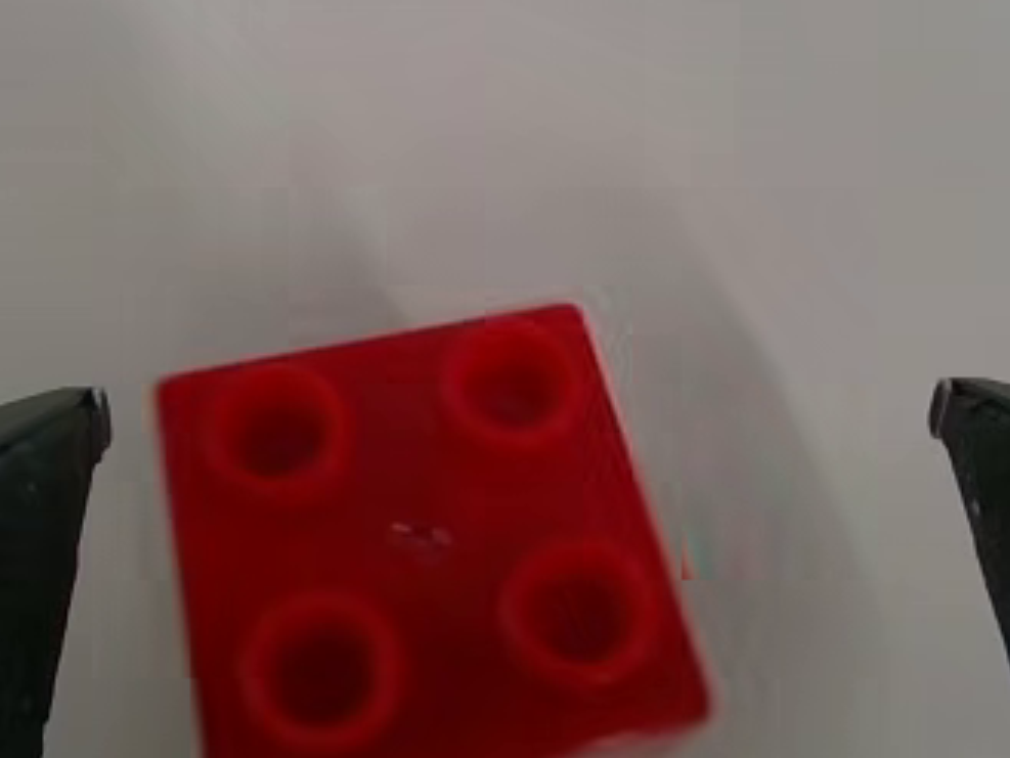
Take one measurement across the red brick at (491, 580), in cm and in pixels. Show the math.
Physical size ≈ 3.5 cm
Endpoints: (187, 641), (663, 546)
Size in pixels = √((663 - 187)² + (641 - 546)²) = 485 px
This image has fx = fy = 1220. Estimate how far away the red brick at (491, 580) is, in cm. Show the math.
Depth = focal length × physical size / size in pixels = 1220 × 3.5 / 485 = 8.8 cm
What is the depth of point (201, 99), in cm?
15.0
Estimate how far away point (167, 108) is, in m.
0.149
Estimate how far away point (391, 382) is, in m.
0.096
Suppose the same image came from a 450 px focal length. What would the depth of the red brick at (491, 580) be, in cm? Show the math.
Depth = focal length × physical size / size in pixels = 450 × 3.5 / 485 = 3.2 cm
